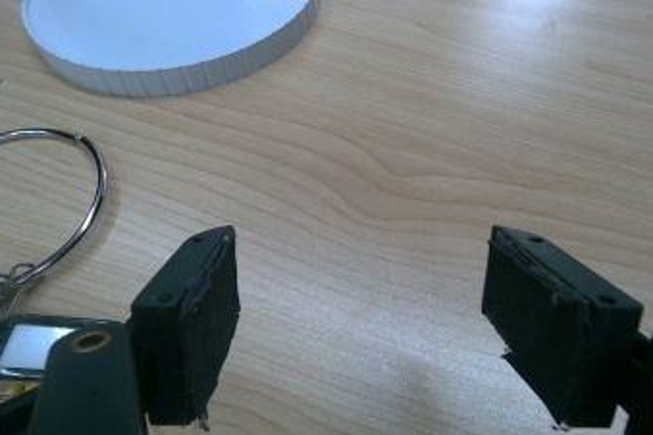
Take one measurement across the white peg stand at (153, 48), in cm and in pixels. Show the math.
Actual span: about 12.8 cm
Opposite edges: (39, 48), (291, 48)
Apparent span = 291 - 39 = 252 px
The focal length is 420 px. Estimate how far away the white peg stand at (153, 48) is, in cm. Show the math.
Depth = focal length * actual span / apparent span = 420 * 12.8 / 252 = 21.3 cm
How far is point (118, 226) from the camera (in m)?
0.169
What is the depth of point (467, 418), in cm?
12.9
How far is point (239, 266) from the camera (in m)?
0.158
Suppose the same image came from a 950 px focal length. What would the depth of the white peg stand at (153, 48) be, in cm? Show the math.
Depth = focal length * actual span / apparent span = 950 * 12.8 / 252 = 48.3 cm
